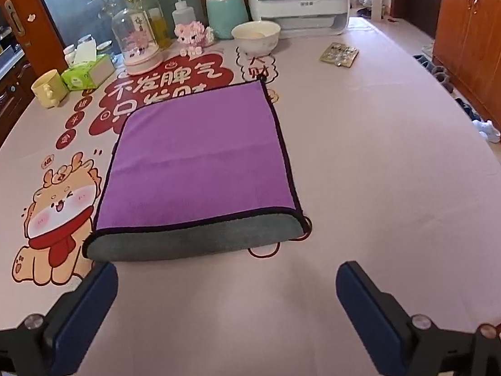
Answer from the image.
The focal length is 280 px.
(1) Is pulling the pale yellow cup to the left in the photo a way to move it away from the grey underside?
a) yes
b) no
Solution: a
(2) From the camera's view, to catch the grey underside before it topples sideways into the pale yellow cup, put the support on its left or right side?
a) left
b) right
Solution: a
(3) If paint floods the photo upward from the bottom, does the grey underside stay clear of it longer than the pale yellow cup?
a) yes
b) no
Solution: b
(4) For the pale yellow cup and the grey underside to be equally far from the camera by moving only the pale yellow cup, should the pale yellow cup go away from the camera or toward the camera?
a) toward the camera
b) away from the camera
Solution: a
